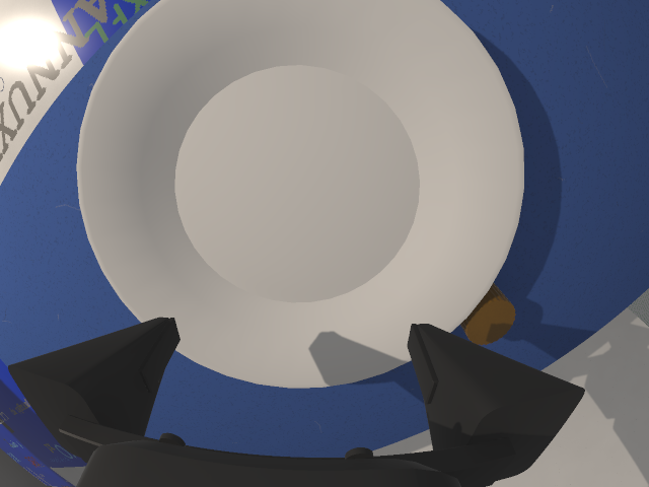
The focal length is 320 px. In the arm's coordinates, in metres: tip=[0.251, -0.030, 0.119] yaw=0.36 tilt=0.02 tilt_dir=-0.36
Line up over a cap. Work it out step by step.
Cap: at (490, 318)
Going straight down, the gripper lands at: (296, 276)
Gap right in the picture ≈ 0.089 m
Gap up in the picture ≈ -0.015 m
Picture right, in the arm's axes = (cos(yaw), sin(yaw)) = (cos(0.36), sin(0.36)) = (0.936, 0.352)
Picture up, in the arm's axes = (-sin(yaw), cos(yaw)) = (-0.352, 0.936)
Move = gap right * picture right + gap up * picture up = 0.089 * (0.936, 0.352) + (-0.015) * (-0.352, 0.936) = (0.089, 0.017) m
New position = tip + move = (0.251, -0.030) + (0.089, 0.017) = (0.340, -0.013) m
Distance to move = sqrt(0.089^2 + 0.017^2) = 0.091 m
Lined up before the move (within 0.02 m)? 0.091 >= 0.02, so no
